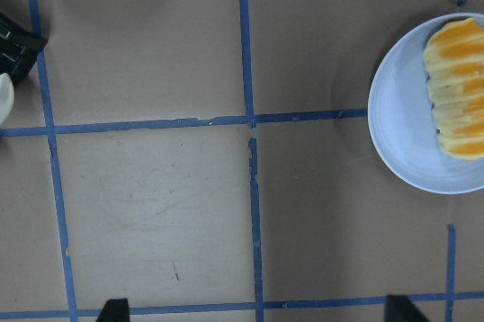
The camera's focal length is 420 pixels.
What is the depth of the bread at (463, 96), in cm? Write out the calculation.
Actual size ≈ 15.4 cm
Edges: (453, 20), (472, 161)
Size in the image = √((472 - 453)² + (161 - 20)²) = 142 px
Distance = focal length · actual size / size in the image = 420 · 15.4 / 142 = 45.5 cm
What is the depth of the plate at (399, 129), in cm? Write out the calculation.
Actual size ≈ 19.6 cm
Edges: (436, 17), (436, 192)
Size in the image = 192 - 17 = 175 px
Distance = focal length · actual size / size in the image = 420 · 19.6 / 175 = 47.0 cm
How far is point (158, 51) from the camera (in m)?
0.482
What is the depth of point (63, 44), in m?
0.482
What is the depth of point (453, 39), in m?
0.439
